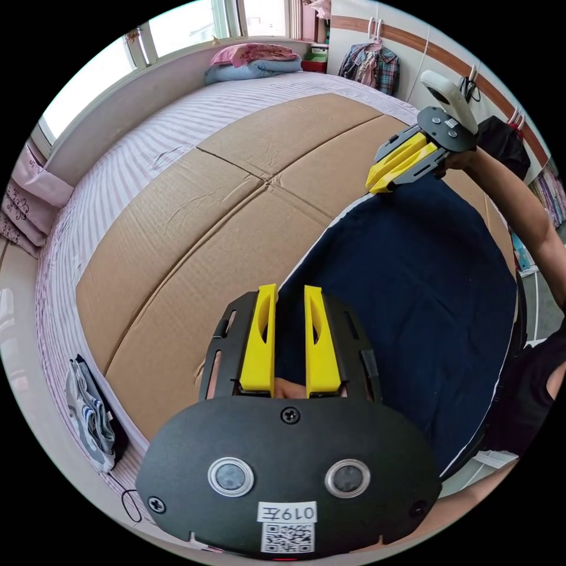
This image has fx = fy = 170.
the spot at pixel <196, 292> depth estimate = 0.400 m
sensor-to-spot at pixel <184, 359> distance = 0.359 m
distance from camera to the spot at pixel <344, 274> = 0.391 m
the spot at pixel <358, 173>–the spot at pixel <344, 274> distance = 0.436 m
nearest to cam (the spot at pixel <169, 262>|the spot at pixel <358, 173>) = The spot at pixel <169, 262>
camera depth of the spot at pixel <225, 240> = 0.433 m
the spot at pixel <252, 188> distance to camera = 0.476 m
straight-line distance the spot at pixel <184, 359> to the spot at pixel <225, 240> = 0.338 m
